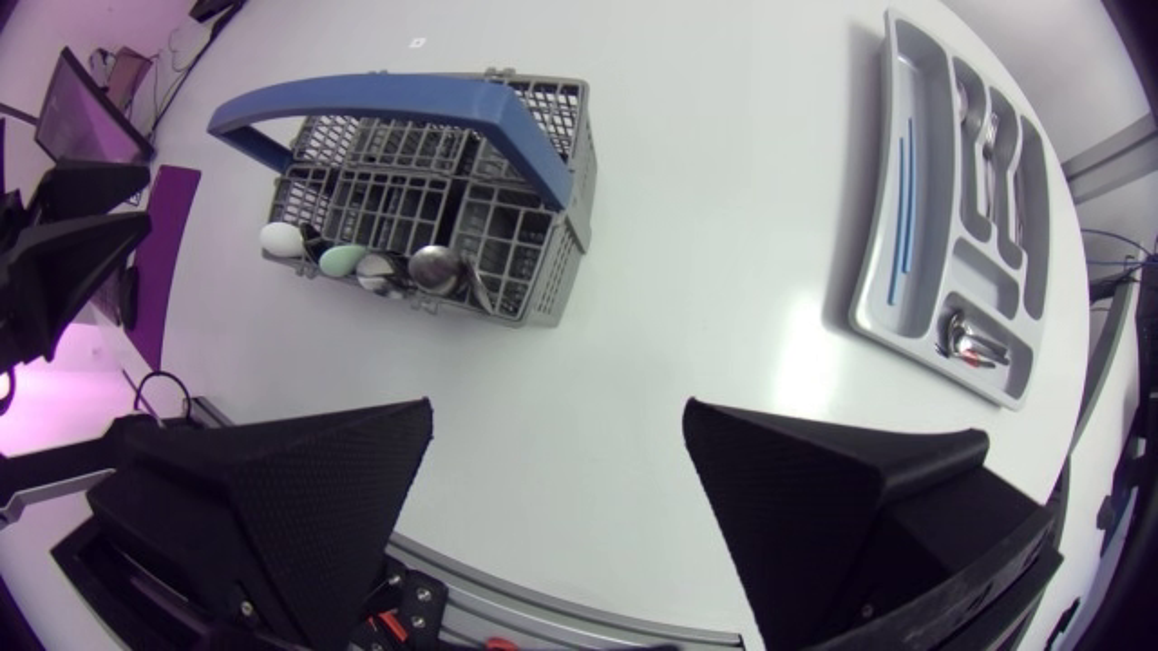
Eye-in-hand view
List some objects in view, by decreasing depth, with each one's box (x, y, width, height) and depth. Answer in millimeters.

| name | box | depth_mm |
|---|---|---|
| gray dishwasher cutlery basket | [208, 69, 389, 257] | 222 |
| metal spoon | [407, 244, 58, 53] | 203 |

